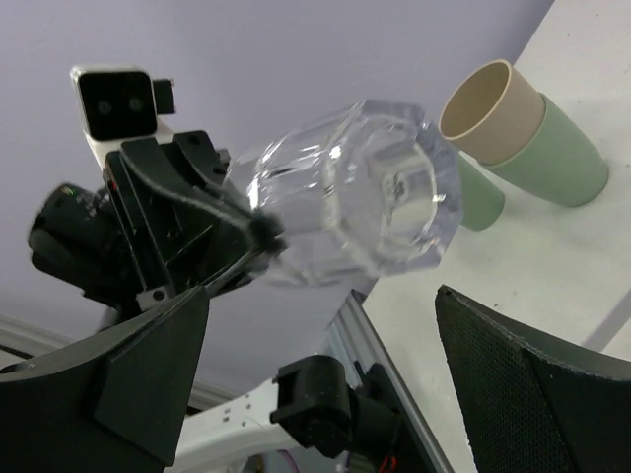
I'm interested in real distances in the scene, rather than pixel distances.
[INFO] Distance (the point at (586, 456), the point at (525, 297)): 35.8 centimeters
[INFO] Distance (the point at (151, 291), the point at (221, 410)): 27.4 centimeters
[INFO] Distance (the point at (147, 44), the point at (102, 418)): 58.5 centimeters
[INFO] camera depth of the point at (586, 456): 6.6 centimeters
